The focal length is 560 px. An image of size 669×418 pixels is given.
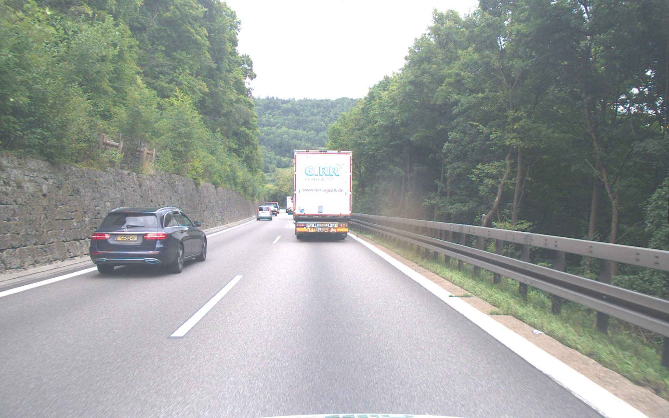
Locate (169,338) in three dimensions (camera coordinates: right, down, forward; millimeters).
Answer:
(-2051, 1522, 6764)

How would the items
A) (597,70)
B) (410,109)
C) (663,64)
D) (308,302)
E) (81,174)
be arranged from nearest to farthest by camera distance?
(308,302) < (663,64) < (81,174) < (597,70) < (410,109)

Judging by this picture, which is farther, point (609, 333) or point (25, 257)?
point (25, 257)

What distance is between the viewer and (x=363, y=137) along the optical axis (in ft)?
190

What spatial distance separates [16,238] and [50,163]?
336cm

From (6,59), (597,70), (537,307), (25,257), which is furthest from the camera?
(597,70)

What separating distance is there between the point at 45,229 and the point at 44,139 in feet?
8.41

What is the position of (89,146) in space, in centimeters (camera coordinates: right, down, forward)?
(-858, -194, 1923)

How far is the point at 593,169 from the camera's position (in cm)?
1913

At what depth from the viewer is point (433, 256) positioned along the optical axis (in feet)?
56.1

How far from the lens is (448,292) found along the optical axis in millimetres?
10580

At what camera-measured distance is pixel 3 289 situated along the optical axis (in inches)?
430

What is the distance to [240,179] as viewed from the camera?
6300 centimetres

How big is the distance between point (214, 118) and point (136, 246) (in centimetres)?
6419

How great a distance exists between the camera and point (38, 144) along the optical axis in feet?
47.0

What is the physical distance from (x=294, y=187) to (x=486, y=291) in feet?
47.8

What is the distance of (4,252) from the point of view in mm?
12095

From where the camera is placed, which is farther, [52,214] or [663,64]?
[52,214]

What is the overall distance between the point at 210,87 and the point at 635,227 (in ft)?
179

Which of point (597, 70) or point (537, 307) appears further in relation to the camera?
point (597, 70)

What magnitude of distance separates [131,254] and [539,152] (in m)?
16.1

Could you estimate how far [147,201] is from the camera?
2377 centimetres

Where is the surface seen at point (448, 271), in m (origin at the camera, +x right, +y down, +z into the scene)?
(2.57, 1.48, 13.36)
